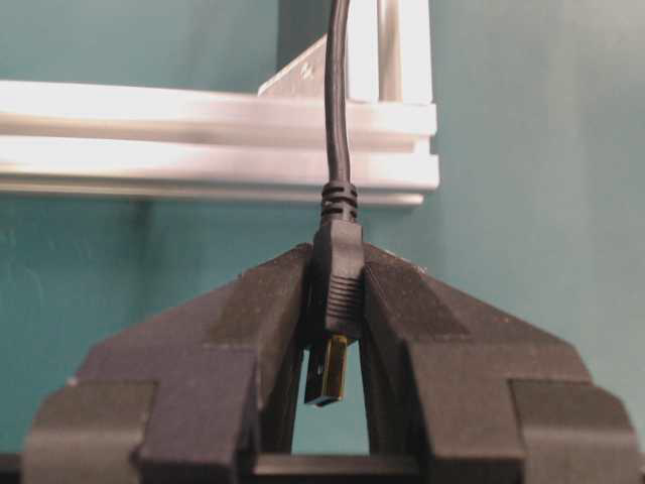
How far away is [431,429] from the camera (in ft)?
0.226

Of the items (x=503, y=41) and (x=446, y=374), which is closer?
(x=446, y=374)

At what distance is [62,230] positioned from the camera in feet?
0.718

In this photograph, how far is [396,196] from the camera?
224 mm

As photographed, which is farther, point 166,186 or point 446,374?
point 166,186

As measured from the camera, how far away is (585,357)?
0.766ft

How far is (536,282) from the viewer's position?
23.7 centimetres

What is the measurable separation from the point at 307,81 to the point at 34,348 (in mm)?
127

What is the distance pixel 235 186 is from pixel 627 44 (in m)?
0.176

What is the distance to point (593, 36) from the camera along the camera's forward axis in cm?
26.2

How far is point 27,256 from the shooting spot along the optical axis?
216 millimetres

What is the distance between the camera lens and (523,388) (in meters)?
0.074

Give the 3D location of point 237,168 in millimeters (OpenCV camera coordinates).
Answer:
(-23, -22, 203)

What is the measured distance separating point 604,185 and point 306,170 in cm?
12.3

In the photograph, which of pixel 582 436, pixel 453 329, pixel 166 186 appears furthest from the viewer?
pixel 166 186

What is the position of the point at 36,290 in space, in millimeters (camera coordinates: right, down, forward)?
(-92, 18, 214)

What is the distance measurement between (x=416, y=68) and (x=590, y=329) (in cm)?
11.5

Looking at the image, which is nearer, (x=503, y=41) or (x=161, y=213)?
(x=161, y=213)

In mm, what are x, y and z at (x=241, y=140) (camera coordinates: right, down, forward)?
(-23, -32, 208)

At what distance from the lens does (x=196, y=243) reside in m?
0.224

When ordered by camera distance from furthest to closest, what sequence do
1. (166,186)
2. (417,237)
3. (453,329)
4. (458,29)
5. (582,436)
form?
(458,29) → (417,237) → (166,186) → (453,329) → (582,436)

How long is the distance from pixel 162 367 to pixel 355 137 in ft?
0.487

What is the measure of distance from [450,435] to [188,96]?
0.528ft
